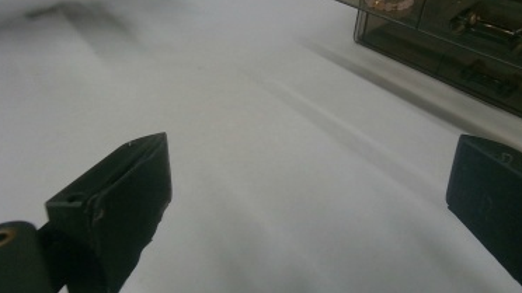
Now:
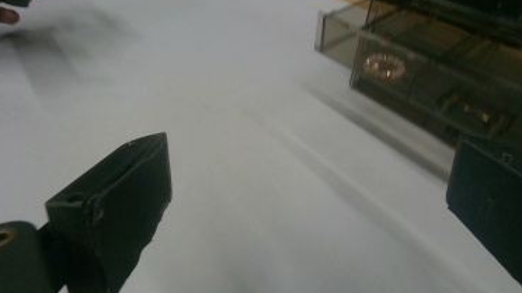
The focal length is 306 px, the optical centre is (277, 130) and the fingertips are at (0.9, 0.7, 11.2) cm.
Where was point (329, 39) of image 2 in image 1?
out of view
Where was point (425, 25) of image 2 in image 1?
out of view
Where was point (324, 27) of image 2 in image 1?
out of view
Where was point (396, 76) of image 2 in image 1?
[403, 8]
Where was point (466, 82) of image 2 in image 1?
[485, 0]
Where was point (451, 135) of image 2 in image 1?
[468, 79]
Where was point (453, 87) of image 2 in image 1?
[470, 7]
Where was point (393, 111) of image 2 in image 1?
[402, 64]
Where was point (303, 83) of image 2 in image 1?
[303, 40]
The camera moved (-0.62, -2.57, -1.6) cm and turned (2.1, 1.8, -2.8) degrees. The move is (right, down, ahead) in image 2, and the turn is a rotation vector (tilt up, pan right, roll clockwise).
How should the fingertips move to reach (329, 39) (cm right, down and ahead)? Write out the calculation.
Same point in image 1: out of view, so can't triangulate
Depth ≈ 21.5 cm
Right of the camera = (x - centre x) · depth / focal length = (329 - 277) · 21.5 / 306 = 3.7 cm
Down from the camera = (y - centre y) · depth / focal length = (39 - 130) · 21.5 / 306 = -6.4 cm
Offset = (right, down, depth) - fingertips = (3.7, -6.4, 21.5) - (0.9, 0.7, 11.2) = (2.8, -7.1, 10.3) cm
Would closing now pinch that exact spot? no
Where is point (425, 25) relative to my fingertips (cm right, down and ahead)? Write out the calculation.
Same point in image 1: out of view, so can't triangulate
Depth ≈ 22.9 cm
Right of the camera = (x - centre x) · depth / focal length = (425 - 277) · 22.9 / 306 = 11.1 cm
Down from the camera = (y - centre y) · depth / focal length = (25 - 130) · 22.9 / 306 = -7.9 cm
Offset = (right, down, depth) - fingertips = (11.1, -7.9, 22.9) - (0.9, 0.7, 11.2) = (10.2, -8.6, 11.7) cm
Would closing now pinch that exact spot? no
